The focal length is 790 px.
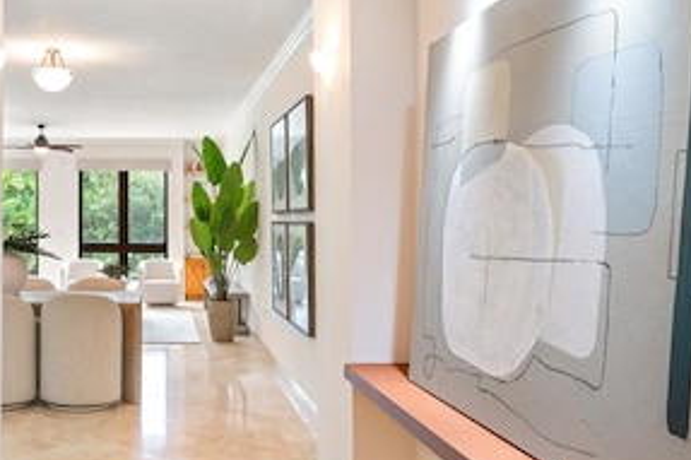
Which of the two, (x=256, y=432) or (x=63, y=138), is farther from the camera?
(x=63, y=138)

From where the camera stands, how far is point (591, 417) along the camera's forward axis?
1890mm

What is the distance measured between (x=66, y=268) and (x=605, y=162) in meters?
10.7

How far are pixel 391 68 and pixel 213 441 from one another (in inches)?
105

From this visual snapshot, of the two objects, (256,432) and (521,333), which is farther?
(256,432)

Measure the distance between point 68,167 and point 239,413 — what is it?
304 inches

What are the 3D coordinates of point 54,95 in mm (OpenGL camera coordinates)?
(-3083, 1438, -8051)

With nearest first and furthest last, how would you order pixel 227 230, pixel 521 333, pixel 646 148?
1. pixel 646 148
2. pixel 521 333
3. pixel 227 230

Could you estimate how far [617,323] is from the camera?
181cm

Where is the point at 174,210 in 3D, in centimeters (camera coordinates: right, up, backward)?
(-274, 31, -1242)

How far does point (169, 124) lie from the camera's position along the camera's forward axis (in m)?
10.7

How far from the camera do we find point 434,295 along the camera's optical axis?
2841 mm

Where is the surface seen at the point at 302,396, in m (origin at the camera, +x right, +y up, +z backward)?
(-0.33, -1.21, -5.80)

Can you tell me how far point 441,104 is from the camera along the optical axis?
2.88m

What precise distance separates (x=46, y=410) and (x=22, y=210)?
756 cm

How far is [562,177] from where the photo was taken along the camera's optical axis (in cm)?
209

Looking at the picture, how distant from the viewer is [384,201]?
328 centimetres

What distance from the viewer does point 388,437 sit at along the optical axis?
10.8ft

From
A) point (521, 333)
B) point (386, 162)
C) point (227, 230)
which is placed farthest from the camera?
point (227, 230)

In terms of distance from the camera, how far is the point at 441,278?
279cm

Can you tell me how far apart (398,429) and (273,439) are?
187cm

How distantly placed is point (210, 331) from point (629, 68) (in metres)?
7.48

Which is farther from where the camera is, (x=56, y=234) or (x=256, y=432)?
(x=56, y=234)
